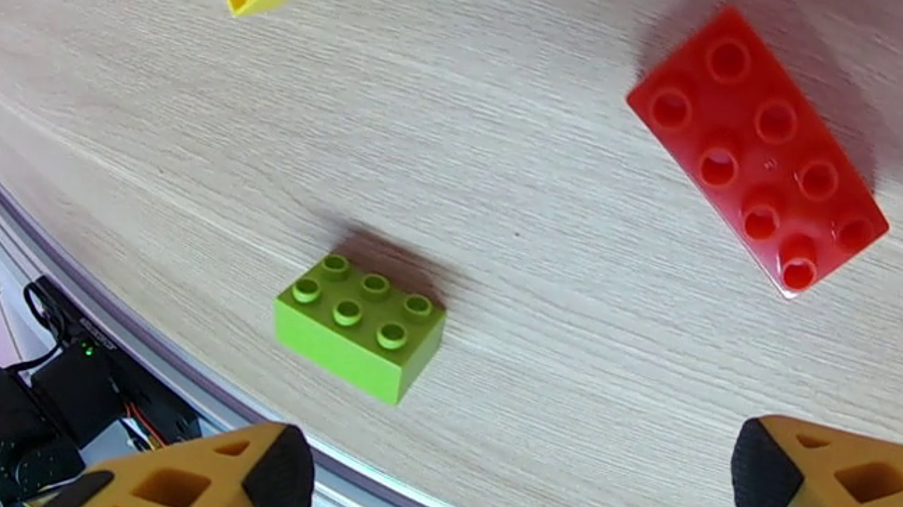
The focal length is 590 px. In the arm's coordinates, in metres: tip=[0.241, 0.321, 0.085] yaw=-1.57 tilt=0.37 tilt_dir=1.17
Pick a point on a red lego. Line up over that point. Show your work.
Red lego: pixel (722, 104)
Going straight down, the gripper lands at: (619, 257)
Gap right in the picture ≈ 0.023 m
Gap up in the picture ≈ 0.050 m
Picture right, in the arm's axes = (cos(yaw), sin(yaw)) = (cos(-1.57), sin(-1.57)) = (0.001, -1.000)
Picture up, in the arm's axes = (-sin(yaw), cos(yaw)) = (1.000, 0.001)
Move = gap right × picture right + gap up × picture up = 0.023 × (0.001, -1.000) + 0.050 × (1.000, 0.001) = (0.050, -0.023) m
Target = tip + move = (0.241, 0.321) + (0.050, -0.023) = (0.291, 0.298) m
Length of the move = √(0.050² + (-0.023)²) = 0.055 m
Lined up before the move (within 0.02 m)? 0.055 ≥ 0.02, so no
